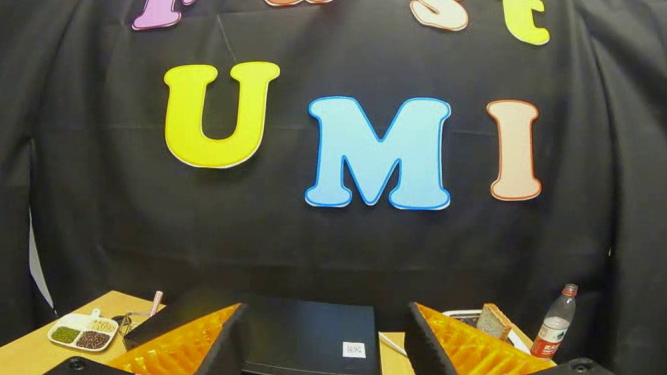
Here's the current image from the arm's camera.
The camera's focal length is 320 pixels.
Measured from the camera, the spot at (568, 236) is 688 mm away.
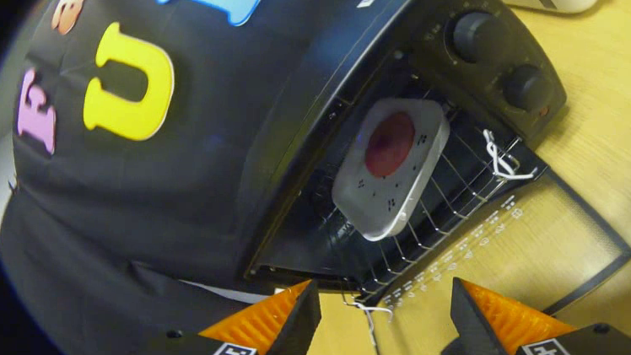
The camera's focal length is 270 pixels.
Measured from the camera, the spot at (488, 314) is 85 mm away.
